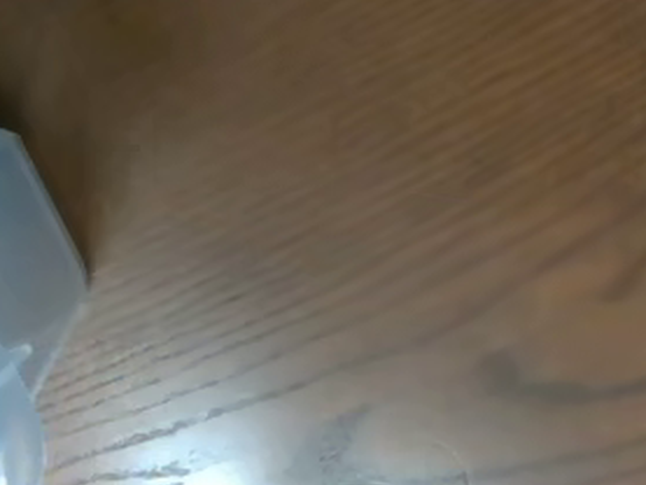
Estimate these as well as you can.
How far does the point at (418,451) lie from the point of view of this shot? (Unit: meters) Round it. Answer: 0.29 meters
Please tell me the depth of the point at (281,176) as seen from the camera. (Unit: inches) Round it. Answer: 11 inches
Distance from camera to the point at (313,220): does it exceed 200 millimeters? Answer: yes
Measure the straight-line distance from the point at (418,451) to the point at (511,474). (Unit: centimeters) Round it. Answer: 4 centimeters
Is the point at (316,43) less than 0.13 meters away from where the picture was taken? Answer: no
